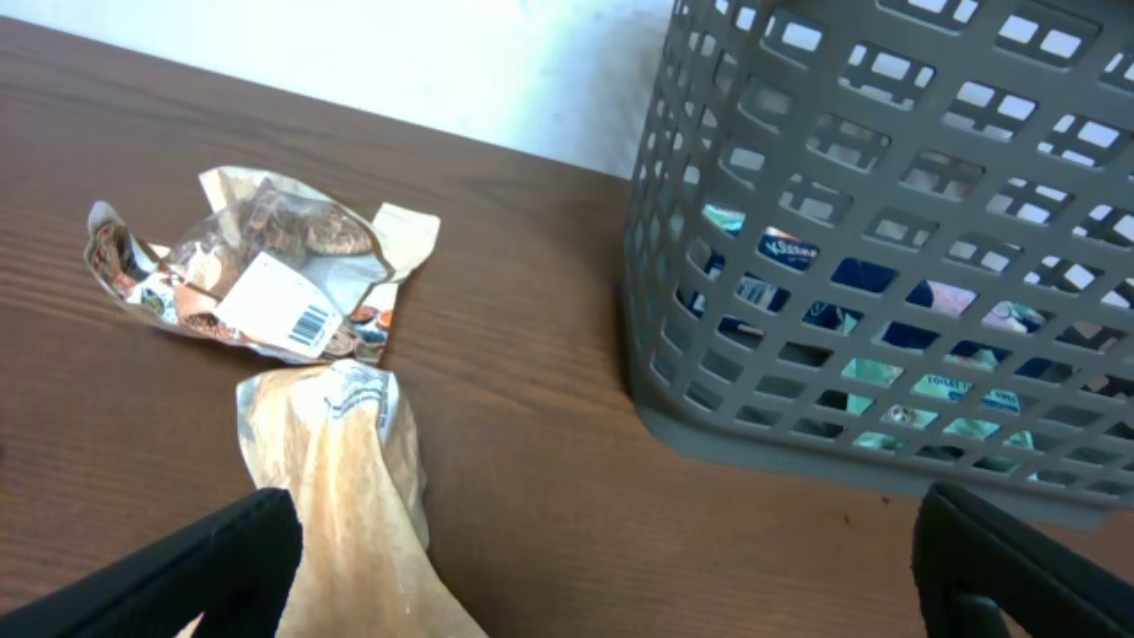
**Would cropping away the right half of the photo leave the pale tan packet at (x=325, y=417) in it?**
Yes.

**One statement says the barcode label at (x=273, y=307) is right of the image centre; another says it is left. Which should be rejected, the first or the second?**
The first.

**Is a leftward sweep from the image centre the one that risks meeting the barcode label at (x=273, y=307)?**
Yes.

